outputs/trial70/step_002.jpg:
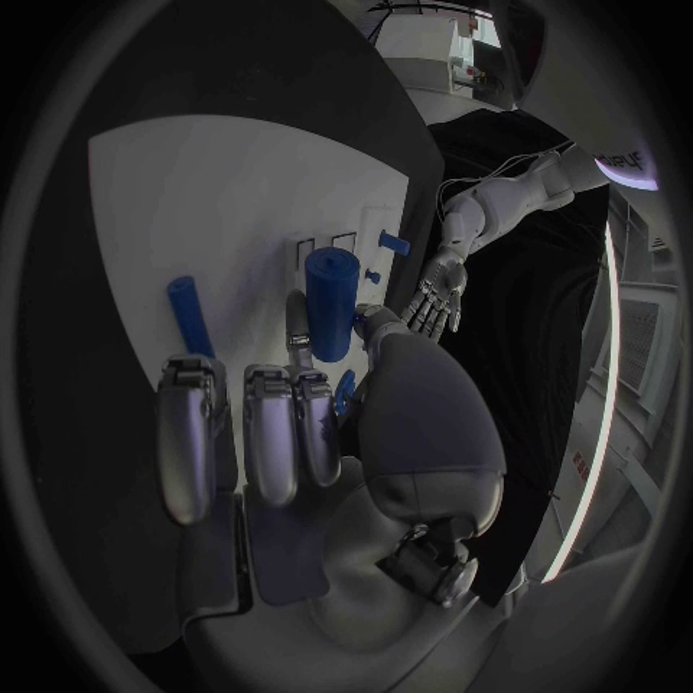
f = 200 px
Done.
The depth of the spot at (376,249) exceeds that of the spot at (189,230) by 0.185 meters.
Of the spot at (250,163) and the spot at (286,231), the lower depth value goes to the spot at (250,163).
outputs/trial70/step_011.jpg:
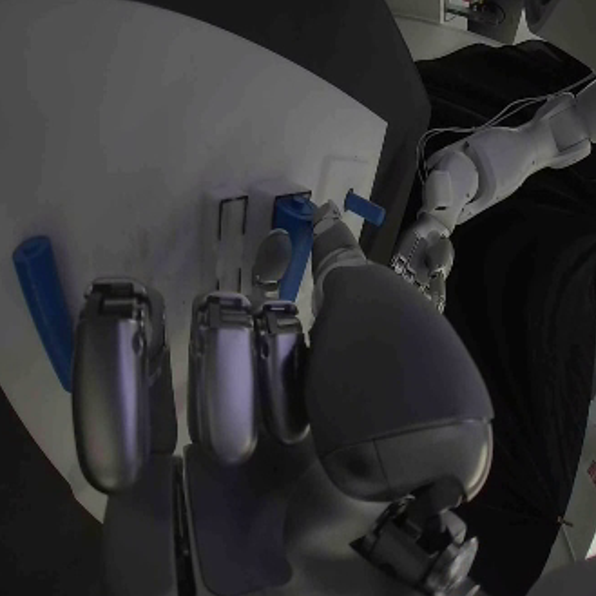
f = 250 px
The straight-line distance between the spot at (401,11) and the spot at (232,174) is 1.713 meters.
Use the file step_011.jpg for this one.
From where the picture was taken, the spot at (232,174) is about 0.120 meters away.
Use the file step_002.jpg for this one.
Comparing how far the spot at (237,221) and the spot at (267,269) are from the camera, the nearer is the spot at (237,221).
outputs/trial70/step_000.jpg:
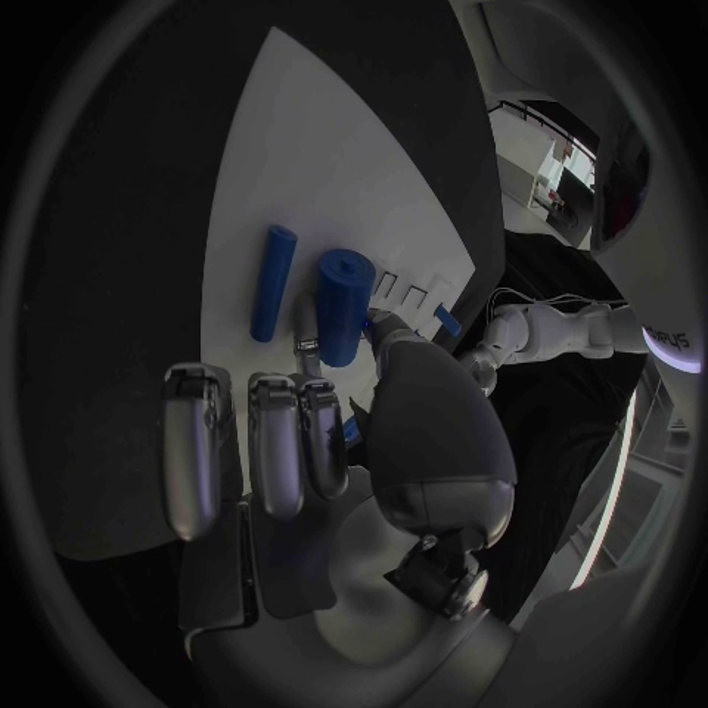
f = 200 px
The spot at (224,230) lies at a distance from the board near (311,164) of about 0.047 meters.
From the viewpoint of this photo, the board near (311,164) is 0.077 meters away.
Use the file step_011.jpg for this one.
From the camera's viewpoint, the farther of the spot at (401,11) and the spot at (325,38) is the spot at (401,11).
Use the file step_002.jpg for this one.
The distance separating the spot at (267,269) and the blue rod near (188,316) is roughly 0.063 meters.
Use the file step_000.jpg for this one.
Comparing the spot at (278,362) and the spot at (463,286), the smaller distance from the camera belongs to the spot at (278,362).
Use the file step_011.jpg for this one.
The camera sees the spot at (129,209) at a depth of 0.082 meters.
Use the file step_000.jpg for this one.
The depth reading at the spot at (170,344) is 0.084 meters.
